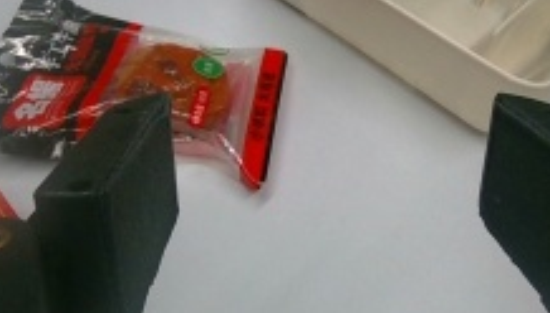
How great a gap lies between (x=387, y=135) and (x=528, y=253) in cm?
22.3

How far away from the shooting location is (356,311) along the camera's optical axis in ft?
0.791

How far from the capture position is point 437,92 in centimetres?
32.1

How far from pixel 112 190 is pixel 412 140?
26.1cm

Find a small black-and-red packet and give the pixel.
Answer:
(127, 89)

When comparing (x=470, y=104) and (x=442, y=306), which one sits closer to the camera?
(x=442, y=306)

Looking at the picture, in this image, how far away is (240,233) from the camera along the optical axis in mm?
259

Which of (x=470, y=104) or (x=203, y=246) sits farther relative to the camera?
(x=470, y=104)

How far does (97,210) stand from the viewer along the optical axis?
72mm

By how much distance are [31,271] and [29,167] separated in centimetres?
21.9

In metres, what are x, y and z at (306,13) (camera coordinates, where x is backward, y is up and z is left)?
(-0.366, 0.096, -0.022)

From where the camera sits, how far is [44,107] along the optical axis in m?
0.272

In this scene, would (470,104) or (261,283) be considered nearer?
(261,283)

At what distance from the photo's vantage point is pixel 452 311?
247mm

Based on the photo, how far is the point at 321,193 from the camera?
0.920 ft

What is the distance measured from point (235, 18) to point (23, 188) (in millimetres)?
175

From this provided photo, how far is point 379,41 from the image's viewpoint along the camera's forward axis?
0.331 metres

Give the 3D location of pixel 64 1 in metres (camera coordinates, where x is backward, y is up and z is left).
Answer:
(-0.326, 0.092, 0.124)
